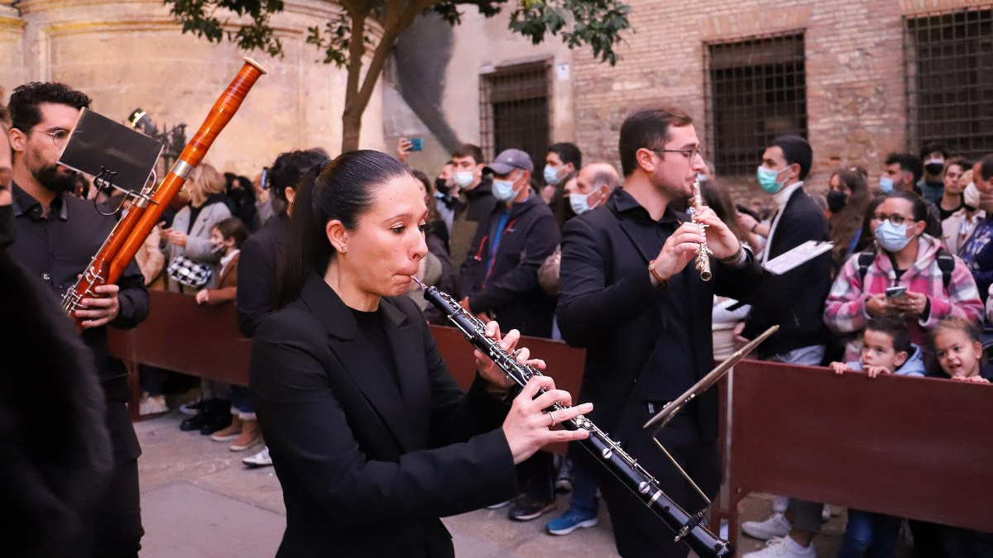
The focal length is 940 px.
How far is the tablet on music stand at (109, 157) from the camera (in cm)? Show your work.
Edges: (70, 135), (153, 171)
True size ≈ 32.0 cm
Size in pixels = √((153 − 70)² + (171 − 135)²) = 90 px
Depth = focal length × true size ÷ size in pixels = 940 × 32.0 ÷ 90 = 334.2 cm
